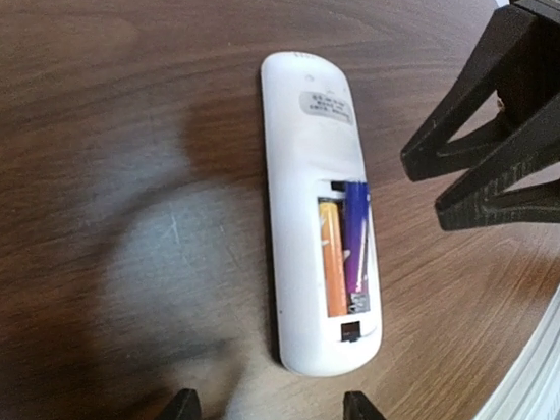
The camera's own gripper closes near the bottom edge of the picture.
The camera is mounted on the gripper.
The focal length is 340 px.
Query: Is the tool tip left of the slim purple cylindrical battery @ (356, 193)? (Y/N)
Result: Y
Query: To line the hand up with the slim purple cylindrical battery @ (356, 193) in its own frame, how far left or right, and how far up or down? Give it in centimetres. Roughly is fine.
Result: 3 cm to the right, 5 cm up
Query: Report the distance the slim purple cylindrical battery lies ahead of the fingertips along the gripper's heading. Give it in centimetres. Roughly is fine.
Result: 6 cm
